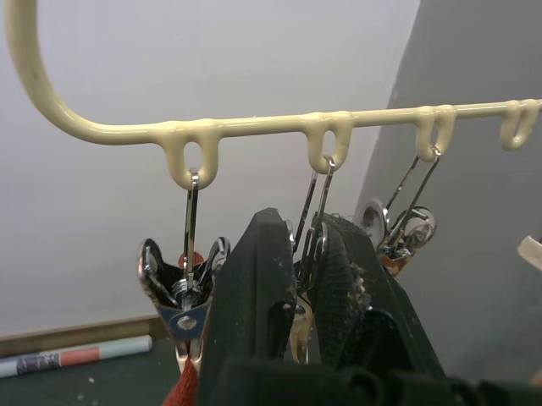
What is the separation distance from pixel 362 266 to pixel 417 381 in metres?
0.03

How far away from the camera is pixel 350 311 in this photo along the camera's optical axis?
6.6 cm

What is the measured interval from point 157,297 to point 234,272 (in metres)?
0.05

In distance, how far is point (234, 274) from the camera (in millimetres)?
70

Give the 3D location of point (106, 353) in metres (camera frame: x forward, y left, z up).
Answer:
(0.902, 0.451, -0.413)

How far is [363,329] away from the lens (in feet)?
0.21

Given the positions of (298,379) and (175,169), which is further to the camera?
(175,169)

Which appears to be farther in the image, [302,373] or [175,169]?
[175,169]

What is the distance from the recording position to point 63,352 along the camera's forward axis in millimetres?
865

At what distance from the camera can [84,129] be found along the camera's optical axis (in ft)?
0.34

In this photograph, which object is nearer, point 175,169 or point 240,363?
point 240,363

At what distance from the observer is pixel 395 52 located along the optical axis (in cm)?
81.6

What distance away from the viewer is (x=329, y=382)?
4.9cm

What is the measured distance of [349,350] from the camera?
6.5 centimetres

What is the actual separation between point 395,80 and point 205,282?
0.89 m

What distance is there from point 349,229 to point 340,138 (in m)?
0.05

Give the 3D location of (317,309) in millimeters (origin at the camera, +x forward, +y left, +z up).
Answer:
(81, -11, -26)

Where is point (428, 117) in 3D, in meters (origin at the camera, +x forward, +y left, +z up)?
(0.133, -0.064, 0.035)

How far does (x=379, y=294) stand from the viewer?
0.214ft

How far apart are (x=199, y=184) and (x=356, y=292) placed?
0.07 m

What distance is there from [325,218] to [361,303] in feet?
0.10
